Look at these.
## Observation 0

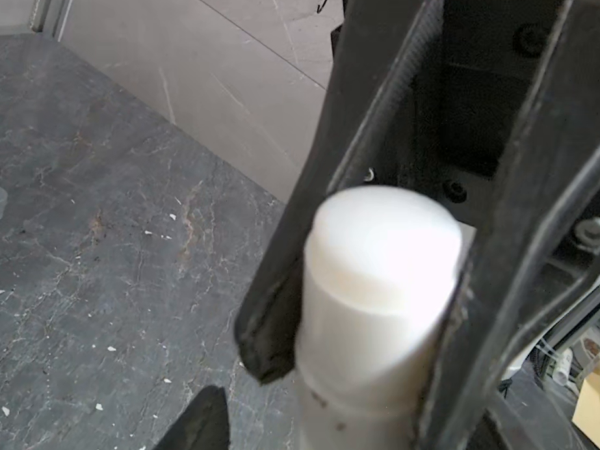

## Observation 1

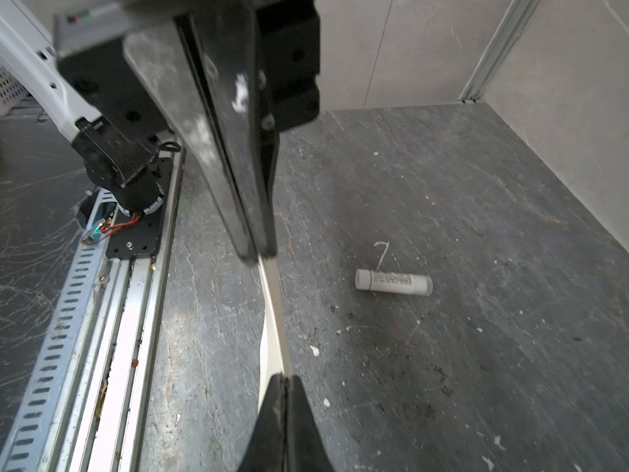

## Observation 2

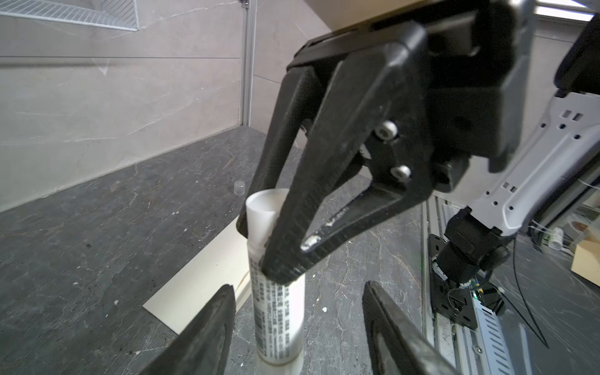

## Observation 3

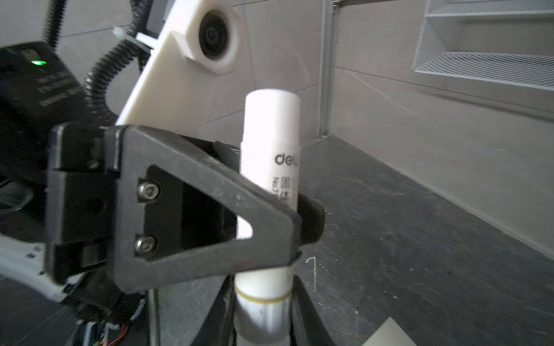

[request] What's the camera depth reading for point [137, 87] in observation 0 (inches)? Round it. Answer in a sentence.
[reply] It's 32 inches away.
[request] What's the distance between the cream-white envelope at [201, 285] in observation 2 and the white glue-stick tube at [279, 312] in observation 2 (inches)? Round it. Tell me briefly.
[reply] Roughly 12 inches in a straight line.
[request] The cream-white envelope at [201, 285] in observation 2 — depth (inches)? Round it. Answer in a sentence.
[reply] That's 13 inches.
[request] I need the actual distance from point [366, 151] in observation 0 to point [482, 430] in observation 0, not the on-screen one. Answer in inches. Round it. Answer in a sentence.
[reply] My estimate is 2 inches.
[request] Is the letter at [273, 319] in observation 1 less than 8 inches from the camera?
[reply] yes
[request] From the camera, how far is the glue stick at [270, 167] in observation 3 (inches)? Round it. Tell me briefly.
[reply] About 3 inches from the camera.
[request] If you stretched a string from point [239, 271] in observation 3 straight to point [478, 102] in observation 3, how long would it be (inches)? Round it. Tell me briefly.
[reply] ~23 inches
